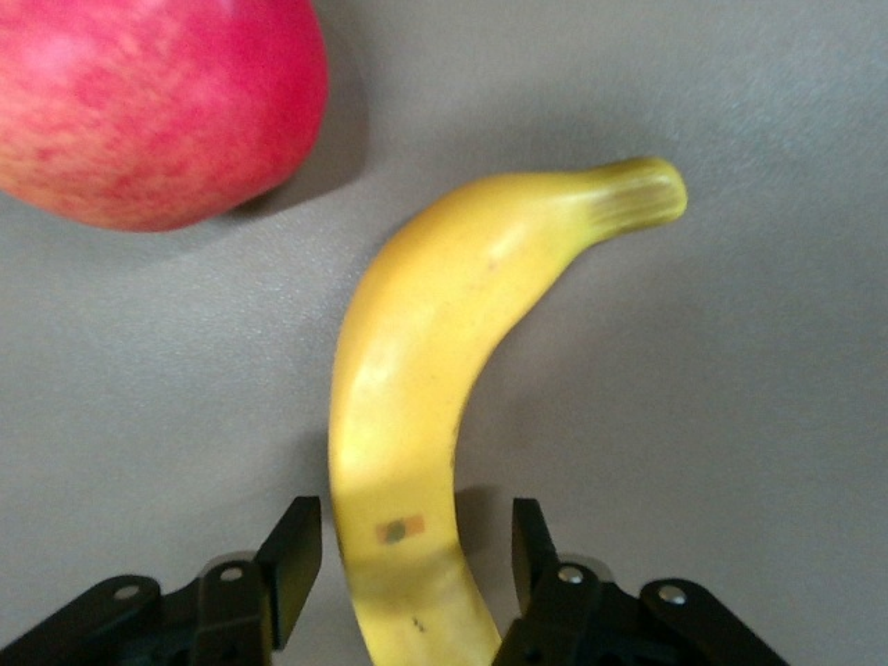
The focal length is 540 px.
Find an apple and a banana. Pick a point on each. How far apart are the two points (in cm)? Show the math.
Apple: pixel (153, 114), depth ≈ 9.2 cm
Banana: pixel (469, 264), depth ≈ 12.6 cm
Offset across the image ≈ 6.0 cm
Depth offset = 12.6 - 9.2 = 3.4 cm
Total distance = √(offset across the image² + depth offset²) = √(6.0² + 3.4²) = 6.9 cm
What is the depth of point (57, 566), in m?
0.179
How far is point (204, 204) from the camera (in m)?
0.116
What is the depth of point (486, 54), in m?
0.148
